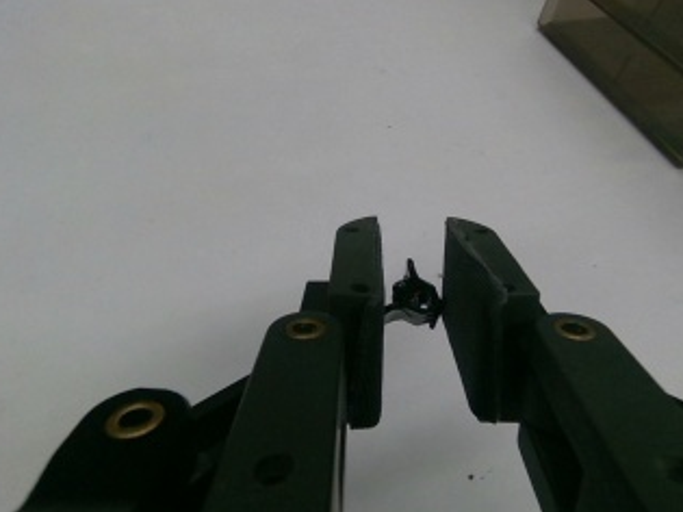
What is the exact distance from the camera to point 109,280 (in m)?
0.169

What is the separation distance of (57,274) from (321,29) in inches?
7.57

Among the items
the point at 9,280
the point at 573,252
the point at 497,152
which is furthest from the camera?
the point at 497,152

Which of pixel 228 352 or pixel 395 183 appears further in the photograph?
pixel 395 183

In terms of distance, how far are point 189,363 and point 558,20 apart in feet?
0.911

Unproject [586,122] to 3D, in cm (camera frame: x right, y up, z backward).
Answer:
(13.1, 7.2, -24.1)

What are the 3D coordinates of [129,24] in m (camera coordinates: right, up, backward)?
(-0.113, 0.124, -0.260)

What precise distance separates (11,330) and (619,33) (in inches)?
11.73

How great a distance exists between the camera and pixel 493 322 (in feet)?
0.259

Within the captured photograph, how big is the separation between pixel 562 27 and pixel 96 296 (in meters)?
0.283

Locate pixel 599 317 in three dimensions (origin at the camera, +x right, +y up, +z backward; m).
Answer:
(0.099, -0.024, -0.172)

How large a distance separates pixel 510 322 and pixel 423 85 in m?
0.200

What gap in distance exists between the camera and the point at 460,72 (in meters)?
0.258

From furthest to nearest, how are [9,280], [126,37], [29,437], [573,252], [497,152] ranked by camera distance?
[126,37] → [497,152] → [573,252] → [9,280] → [29,437]

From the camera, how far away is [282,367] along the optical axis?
66 mm

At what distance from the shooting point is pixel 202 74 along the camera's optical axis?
0.240 m

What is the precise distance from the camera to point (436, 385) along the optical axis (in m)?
0.154

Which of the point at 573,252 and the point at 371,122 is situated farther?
the point at 371,122

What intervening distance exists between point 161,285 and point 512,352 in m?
0.129

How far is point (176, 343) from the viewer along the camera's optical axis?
158 millimetres

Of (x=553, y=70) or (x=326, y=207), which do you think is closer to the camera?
(x=326, y=207)

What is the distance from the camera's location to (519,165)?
0.218 metres

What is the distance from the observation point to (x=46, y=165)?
19.8 cm
